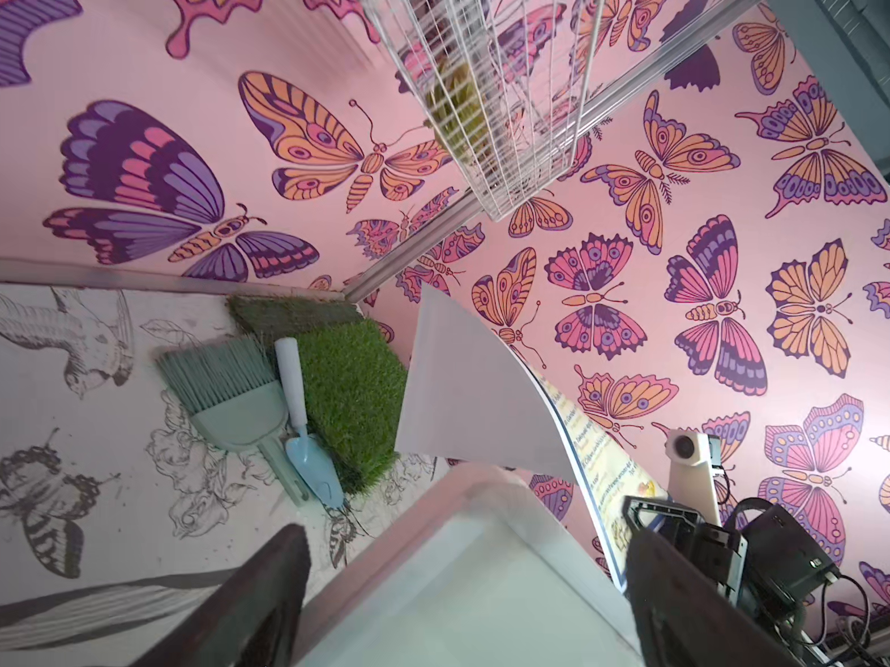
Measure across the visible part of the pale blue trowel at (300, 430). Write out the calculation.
Real size: about 18.8 cm
Edges: (274, 344), (324, 505)
Size in pixels = sqrt((324 - 274)^2 + (505 - 344)^2) = 169 px
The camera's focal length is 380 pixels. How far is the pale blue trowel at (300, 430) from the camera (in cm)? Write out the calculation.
Distance = focal length * real size / size in pixels = 380 * 18.8 / 169 = 42.3 cm
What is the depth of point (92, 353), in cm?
31.2
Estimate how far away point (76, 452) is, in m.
0.27
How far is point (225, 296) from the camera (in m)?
0.48
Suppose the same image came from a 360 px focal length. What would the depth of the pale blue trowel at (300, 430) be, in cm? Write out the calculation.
Distance = focal length * real size / size in pixels = 360 * 18.8 / 169 = 40.0 cm
